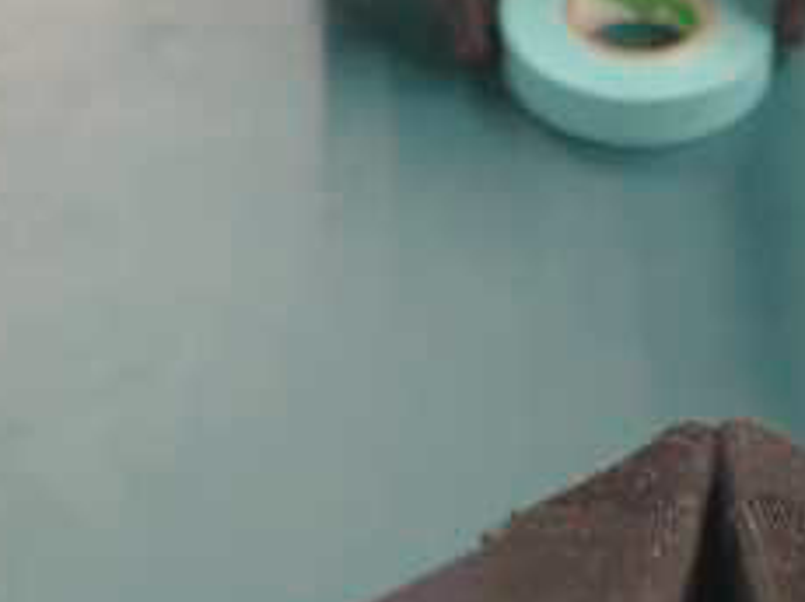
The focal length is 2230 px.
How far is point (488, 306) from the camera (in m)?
0.386
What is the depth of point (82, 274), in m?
0.386
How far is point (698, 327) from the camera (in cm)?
38.5
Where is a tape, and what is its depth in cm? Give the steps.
Pixel: (635, 33)
Endpoints: (505, 38), (771, 38)
Apparent size = 771 - 505 = 266 px
Actual size: about 5.0 cm
Distance from the camera = focal length * actual size / apparent size = 2230 * 5.0 / 266 = 41.9 cm
